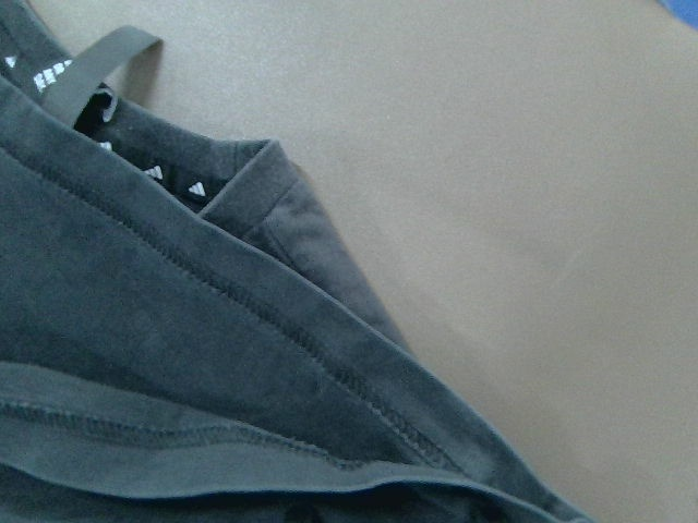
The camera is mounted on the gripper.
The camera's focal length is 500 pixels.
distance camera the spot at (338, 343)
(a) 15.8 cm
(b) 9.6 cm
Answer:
(a)
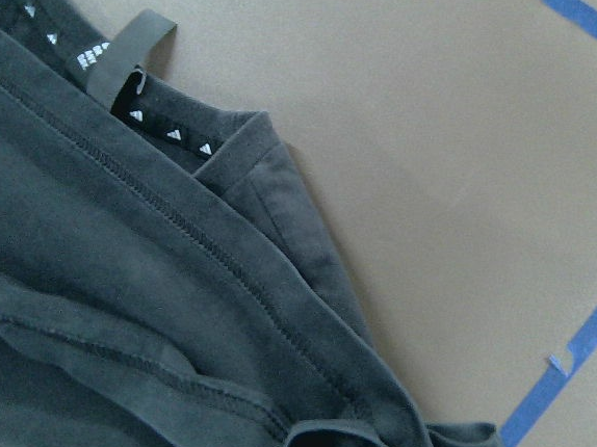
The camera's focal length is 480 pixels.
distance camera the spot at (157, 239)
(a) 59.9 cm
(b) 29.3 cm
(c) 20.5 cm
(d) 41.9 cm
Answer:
(c)
